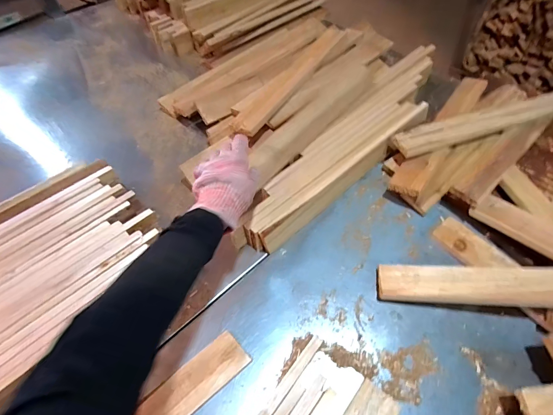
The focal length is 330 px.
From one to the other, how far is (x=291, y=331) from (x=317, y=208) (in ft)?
0.761

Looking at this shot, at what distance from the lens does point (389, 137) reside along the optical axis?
683 millimetres

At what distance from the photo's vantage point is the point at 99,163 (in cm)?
67.9

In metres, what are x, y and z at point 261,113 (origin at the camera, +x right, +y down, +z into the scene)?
(-0.031, -0.199, 0.699)

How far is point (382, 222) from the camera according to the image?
0.635 metres

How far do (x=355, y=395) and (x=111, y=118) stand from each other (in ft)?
2.681

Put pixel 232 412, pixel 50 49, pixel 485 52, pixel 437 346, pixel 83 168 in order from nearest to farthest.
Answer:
pixel 232 412
pixel 437 346
pixel 83 168
pixel 50 49
pixel 485 52

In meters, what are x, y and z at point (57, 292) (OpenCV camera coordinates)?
(-0.333, 0.130, 0.516)

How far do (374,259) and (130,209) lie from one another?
45.5 centimetres

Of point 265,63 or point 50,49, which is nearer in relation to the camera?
point 265,63

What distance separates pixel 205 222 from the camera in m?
0.402

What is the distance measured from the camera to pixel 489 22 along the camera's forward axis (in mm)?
1663

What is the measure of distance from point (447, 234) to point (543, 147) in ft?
1.209

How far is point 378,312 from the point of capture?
53.6cm

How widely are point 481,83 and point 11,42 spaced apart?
4.557 feet

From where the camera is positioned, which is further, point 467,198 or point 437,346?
point 467,198

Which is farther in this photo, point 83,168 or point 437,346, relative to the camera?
point 83,168

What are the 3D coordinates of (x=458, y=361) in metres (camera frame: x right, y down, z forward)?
(0.278, 0.236, 0.491)

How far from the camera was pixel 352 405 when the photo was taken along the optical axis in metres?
0.453

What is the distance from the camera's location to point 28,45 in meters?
1.032

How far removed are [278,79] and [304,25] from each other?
36.1cm

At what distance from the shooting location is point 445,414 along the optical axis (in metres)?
0.453

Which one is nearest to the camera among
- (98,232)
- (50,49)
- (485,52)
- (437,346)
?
(437,346)
